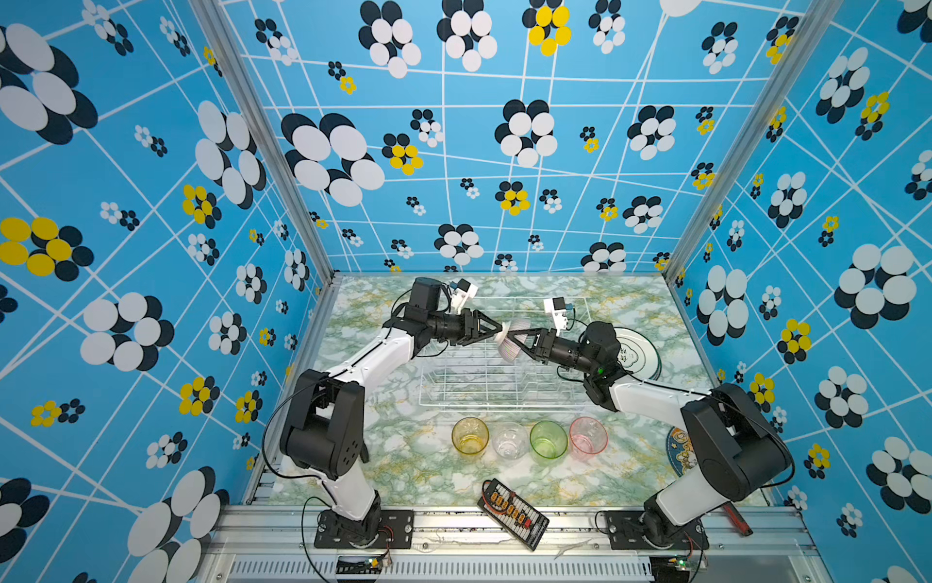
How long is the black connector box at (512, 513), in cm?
14.9
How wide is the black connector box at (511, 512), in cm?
7.0
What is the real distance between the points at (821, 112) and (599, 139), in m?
0.428
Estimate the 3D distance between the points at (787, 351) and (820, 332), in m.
0.103
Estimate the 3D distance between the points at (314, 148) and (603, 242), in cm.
89.1
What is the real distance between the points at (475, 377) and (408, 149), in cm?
63.1
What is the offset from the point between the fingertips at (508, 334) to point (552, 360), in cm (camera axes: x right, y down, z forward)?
8.9, 5.4, -4.1
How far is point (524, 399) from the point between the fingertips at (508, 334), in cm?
21.1
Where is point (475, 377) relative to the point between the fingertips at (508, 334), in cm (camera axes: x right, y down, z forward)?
-7.5, 13.3, 18.1
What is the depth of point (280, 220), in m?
0.993
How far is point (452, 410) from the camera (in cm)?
92.1
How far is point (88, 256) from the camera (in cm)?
51.0
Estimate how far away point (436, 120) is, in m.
0.887
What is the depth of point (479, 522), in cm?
77.4
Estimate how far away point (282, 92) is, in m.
0.826
